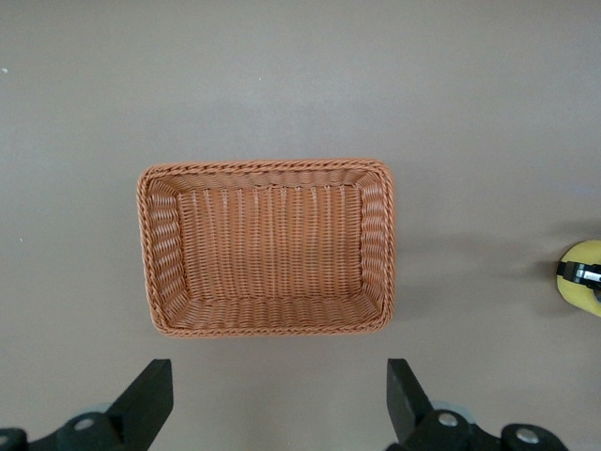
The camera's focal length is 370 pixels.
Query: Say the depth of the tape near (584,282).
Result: about 51.5 centimeters
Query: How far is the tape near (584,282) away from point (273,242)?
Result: about 45.1 centimeters
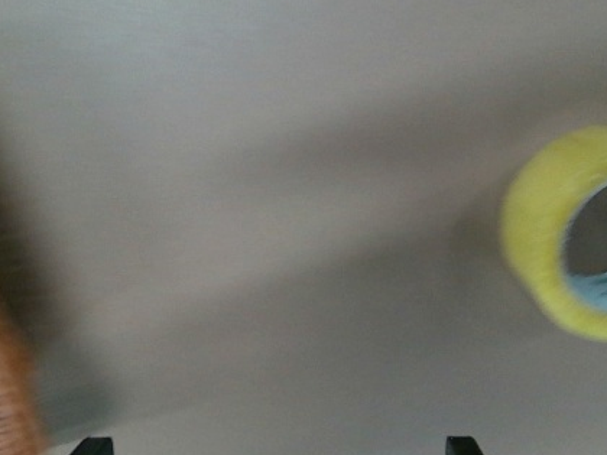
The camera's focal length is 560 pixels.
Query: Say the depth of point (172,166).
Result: about 30.7 centimeters
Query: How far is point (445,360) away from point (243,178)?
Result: about 16.7 centimeters
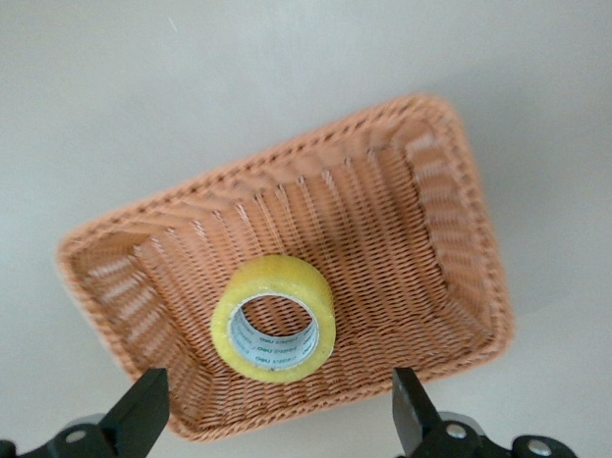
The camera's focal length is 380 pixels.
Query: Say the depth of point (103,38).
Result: about 30.5 centimeters
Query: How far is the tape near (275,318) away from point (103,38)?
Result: about 29.2 centimeters
